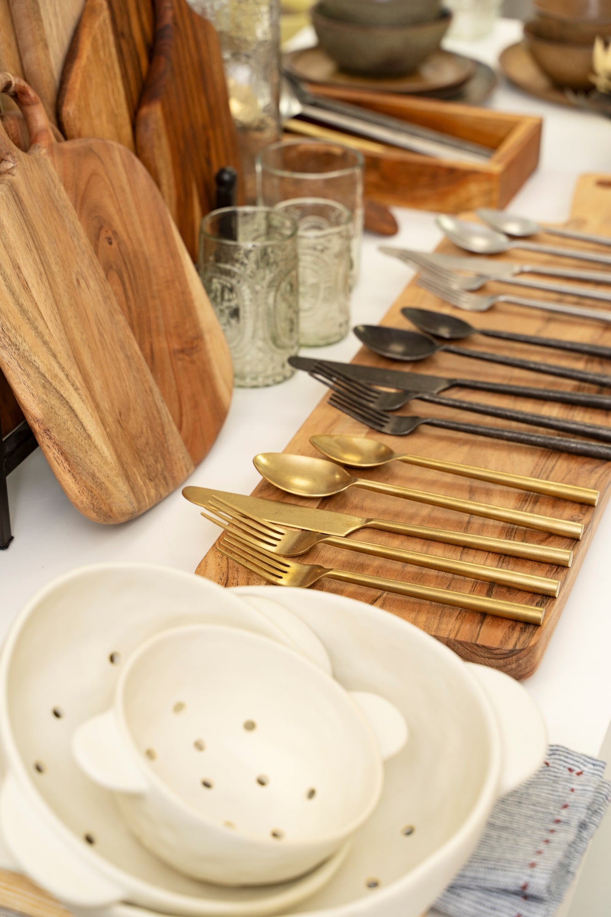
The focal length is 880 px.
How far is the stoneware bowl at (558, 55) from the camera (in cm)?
125.8
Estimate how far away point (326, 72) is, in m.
1.261
